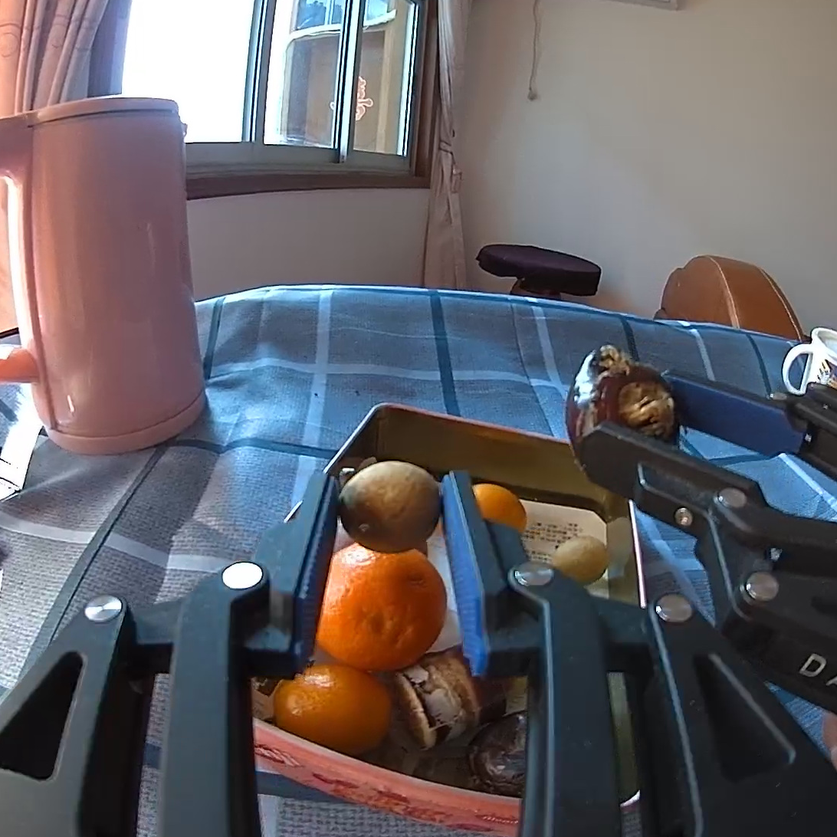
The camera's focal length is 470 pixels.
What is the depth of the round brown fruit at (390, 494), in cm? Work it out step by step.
Physical size ≈ 2.4 cm
Edges: (390, 461), (390, 552)
Size in pixels = 552 − 461 = 91 px
Distance from the camera = focal length × physical size / size in pixels = 470 × 2.4 / 91 = 12.4 cm
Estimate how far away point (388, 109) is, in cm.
206.0
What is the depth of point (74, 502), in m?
0.222
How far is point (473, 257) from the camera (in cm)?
257.7
